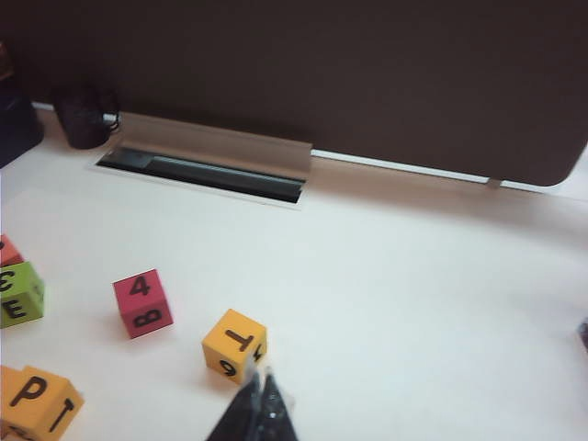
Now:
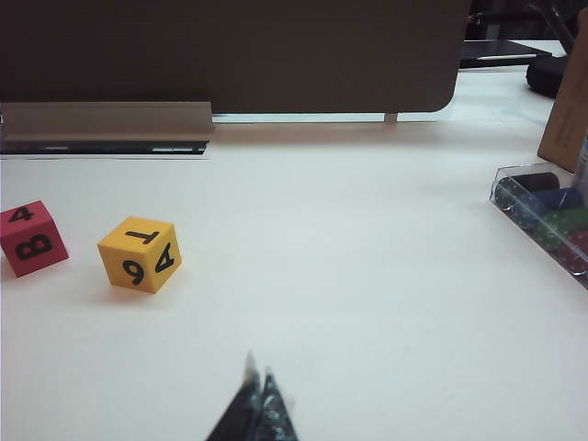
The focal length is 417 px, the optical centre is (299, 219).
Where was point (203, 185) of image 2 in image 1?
[293, 248]
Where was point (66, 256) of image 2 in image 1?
[171, 322]
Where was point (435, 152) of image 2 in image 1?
[534, 244]
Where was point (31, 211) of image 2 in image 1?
[148, 284]
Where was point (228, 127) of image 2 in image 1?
[324, 163]
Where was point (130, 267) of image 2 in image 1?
[225, 365]
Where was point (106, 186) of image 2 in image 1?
[207, 232]
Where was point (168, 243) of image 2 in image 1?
[259, 344]
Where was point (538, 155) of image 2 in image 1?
out of view
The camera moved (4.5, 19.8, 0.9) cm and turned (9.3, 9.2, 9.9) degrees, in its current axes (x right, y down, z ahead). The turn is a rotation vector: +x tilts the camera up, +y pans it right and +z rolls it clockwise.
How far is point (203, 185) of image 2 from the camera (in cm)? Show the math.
Match in image 1: (293, 248)
Lens distortion: small
With the camera's turn undone = (293, 248) rotated by (-9.3, -9.2, -9.9) degrees = (236, 325)
Shift in y = 325 - 185 = 140 px
Pixels from centre = 325 - 219 = 106 px
Depth = (focal length * move down - pixels from centre * move ahead) / shift = (417 * 19.8 - 106 * 0.9) / 140 = (8256.6 - 95.4) / 140 = 8161.2 / 140 = 58.3 cm
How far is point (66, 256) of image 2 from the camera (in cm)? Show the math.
Match in image 1: (171, 322)
Lens distortion: small
With the camera's turn undone = (171, 322) rotated by (-9.3, -9.2, -9.9) degrees = (112, 437)
Shift in y = 437 - 256 = 181 px
Pixels from centre = 437 - 219 = 218 px
Depth = (focal length * move down - pixels from centre * move ahead) / shift = (417 * 19.8 - 218 * 0.9) / 181 = (8256.6 - 196.2) / 181 = 8060.4 / 181 = 44.5 cm
